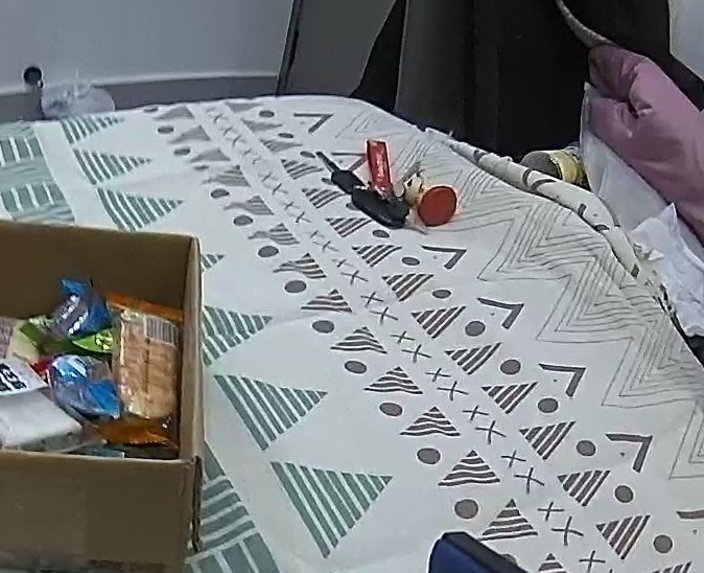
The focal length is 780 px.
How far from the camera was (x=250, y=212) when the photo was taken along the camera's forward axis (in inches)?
27.55

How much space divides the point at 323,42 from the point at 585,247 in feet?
4.202

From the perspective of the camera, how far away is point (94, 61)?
5.661 feet

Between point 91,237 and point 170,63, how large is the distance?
147.9 centimetres

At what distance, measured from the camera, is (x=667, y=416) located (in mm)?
595

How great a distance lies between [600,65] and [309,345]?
2.080ft

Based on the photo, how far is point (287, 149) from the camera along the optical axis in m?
0.811

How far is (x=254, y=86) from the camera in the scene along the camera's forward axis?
6.548 feet

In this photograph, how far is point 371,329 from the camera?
2.012 feet

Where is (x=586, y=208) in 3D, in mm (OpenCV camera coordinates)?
(237, -79, 754)

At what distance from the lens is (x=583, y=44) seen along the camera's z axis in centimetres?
101.0

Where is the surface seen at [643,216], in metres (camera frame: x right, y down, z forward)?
(0.334, -0.081, 0.839)

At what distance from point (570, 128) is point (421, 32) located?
0.230 m

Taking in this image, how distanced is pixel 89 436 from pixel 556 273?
470 millimetres

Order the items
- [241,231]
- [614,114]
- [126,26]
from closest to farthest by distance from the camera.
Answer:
[241,231], [614,114], [126,26]

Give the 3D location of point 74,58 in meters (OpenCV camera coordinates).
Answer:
(-0.629, -0.549, 1.696)

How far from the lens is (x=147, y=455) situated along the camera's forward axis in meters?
0.418

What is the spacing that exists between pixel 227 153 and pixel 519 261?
308mm

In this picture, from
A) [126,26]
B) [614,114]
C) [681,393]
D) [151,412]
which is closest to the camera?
[151,412]

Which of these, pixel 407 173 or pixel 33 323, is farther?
pixel 407 173

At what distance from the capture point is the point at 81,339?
46.7cm

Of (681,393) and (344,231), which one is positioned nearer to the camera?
(681,393)

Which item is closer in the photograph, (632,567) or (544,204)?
(632,567)
